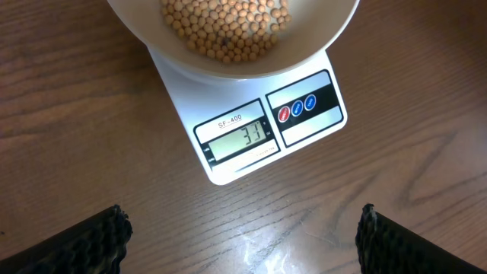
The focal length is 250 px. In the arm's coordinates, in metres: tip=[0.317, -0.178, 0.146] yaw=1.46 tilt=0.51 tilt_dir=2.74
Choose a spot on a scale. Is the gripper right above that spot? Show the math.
Scale: pixel (253, 119)
Spot straight below the gripper: (220, 176)
Gap right in the image ≈ 0.029 m
Gap up in the image ≈ 0.055 m
Image right, in the arm's axes = (cos(yaw), sin(yaw)) = (cos(1.46), sin(1.46)) = (0.111, 0.994)
Image up, in the arm's axes = (-sin(yaw), cos(yaw)) = (-0.994, 0.111)
Move = gap right × image right + gap up × image up = 0.029 × (0.111, 0.994) + 0.055 × (-0.994, 0.111) = (-0.051, 0.035) m
Goal = tip + move = (0.317, -0.178) + (-0.051, 0.035) = (0.266, -0.143) m
Distance to move = √((-0.051)² + 0.035²) = 0.062 m
Lined up (within 0.02 m)? 0.062 ≥ 0.02, so no
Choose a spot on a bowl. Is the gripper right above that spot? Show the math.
Bowl: pixel (322, 16)
Spot straight below the gripper: (220, 176)
Gap right in the image ≈ 0.069 m
Gap up in the image ≈ 0.125 m
Image right, in the arm's axes = (cos(yaw), sin(yaw)) = (cos(1.46), sin(1.46)) = (0.111, 0.994)
Image up, in the arm's axes = (-sin(yaw), cos(yaw)) = (-0.994, 0.111)
Move = gap right × image right + gap up × image up = 0.069 × (0.111, 0.994) + 0.125 × (-0.994, 0.111) = (-0.117, 0.082) m
Goal = tip + move = (0.317, -0.178) + (-0.117, 0.082) = (0.200, -0.096) m
Distance to move = √((-0.117)² + 0.082²) = 0.143 m
Lined up (within 0.02 m)? 0.143 ≥ 0.02, so no
